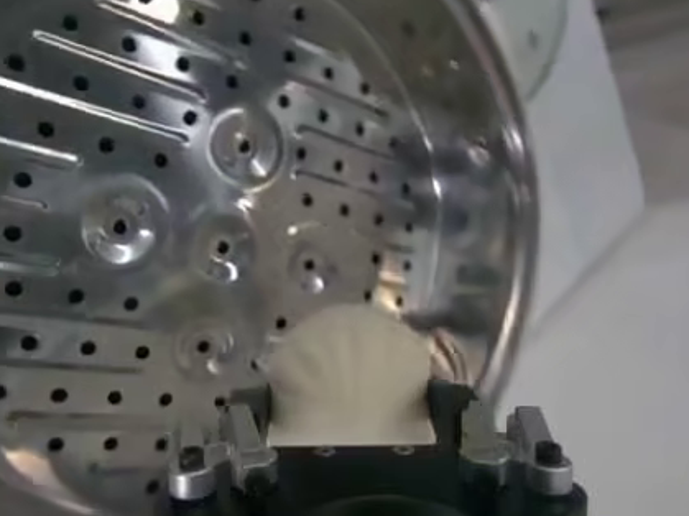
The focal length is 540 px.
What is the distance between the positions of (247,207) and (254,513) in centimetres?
16.9

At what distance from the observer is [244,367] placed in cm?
29.0

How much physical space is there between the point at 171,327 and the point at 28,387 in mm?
67

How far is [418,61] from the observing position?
0.971 ft

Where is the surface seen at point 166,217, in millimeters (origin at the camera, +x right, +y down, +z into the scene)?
(-85, -19, 258)

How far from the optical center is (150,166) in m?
0.25

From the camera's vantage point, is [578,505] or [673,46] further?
[673,46]

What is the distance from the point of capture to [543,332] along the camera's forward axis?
0.63m

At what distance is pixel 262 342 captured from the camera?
29.3 centimetres

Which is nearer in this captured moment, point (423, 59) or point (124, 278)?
point (124, 278)

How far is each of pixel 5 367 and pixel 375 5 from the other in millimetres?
246

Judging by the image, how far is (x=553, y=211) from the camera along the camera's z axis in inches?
24.90

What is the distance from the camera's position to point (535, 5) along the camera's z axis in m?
0.58

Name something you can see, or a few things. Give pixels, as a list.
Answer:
- baozi (352, 378)

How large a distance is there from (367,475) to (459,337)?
0.607 ft

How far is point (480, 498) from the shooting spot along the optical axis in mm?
147

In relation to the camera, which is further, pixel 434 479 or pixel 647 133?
pixel 647 133

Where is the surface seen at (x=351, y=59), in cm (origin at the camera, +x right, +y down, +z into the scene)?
(0.3, -11.0, 30.5)
